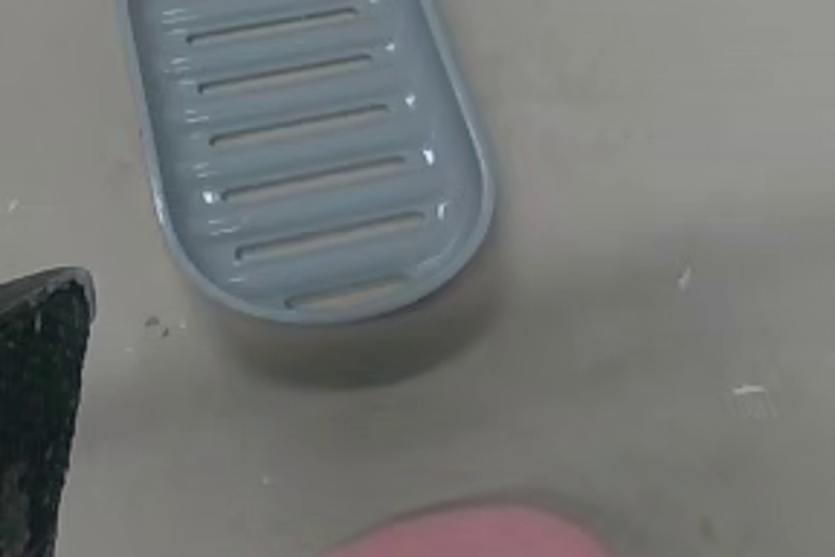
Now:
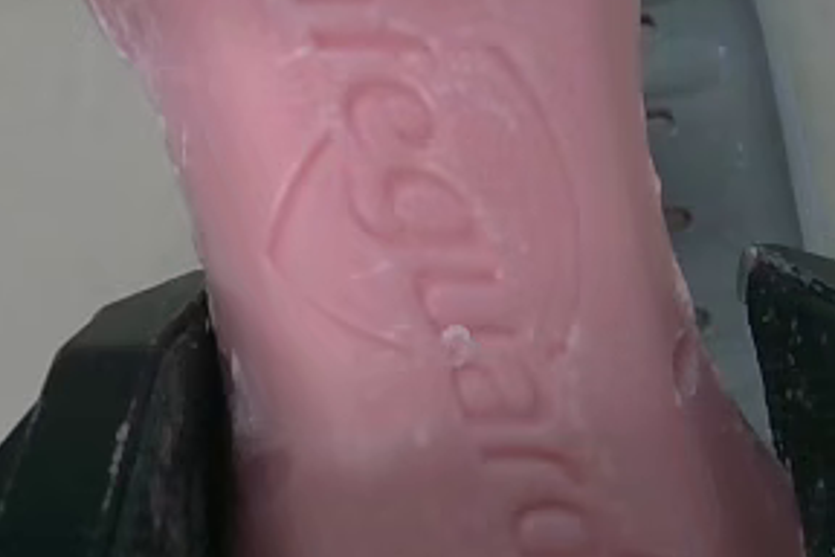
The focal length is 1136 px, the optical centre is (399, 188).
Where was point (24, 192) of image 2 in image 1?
out of view
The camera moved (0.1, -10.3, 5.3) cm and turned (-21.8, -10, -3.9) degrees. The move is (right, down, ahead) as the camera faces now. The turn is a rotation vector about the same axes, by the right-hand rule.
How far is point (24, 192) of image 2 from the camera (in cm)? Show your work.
Match in image 1: out of view, so can't triangulate
Depth by eye: about 14.0 cm
